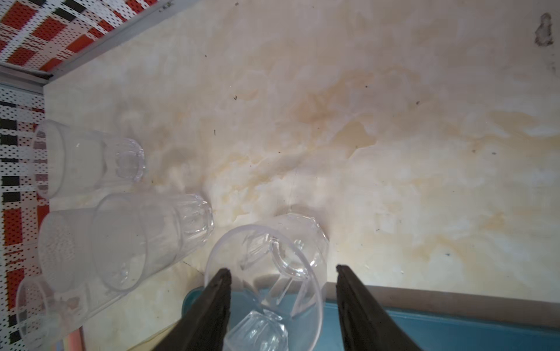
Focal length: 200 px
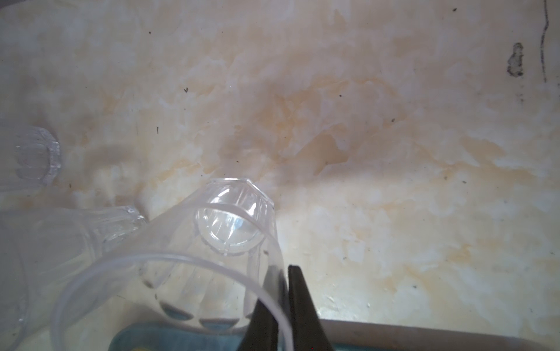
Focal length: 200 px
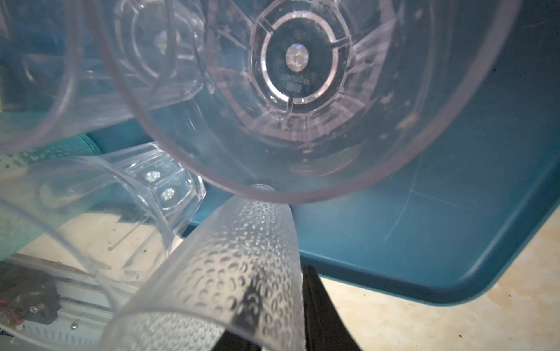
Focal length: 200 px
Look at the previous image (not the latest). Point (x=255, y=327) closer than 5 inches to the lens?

Yes.

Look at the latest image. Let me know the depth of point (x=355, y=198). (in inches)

6

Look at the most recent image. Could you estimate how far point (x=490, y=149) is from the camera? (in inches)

5

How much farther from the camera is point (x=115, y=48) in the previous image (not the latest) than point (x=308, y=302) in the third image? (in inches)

5

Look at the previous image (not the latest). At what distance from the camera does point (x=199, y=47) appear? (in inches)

7

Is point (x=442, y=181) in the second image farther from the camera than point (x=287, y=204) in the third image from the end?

No.

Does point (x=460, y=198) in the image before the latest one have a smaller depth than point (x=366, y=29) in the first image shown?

Yes.

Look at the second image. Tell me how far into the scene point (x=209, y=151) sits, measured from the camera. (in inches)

7

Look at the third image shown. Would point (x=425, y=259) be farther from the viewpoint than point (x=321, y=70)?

Yes.

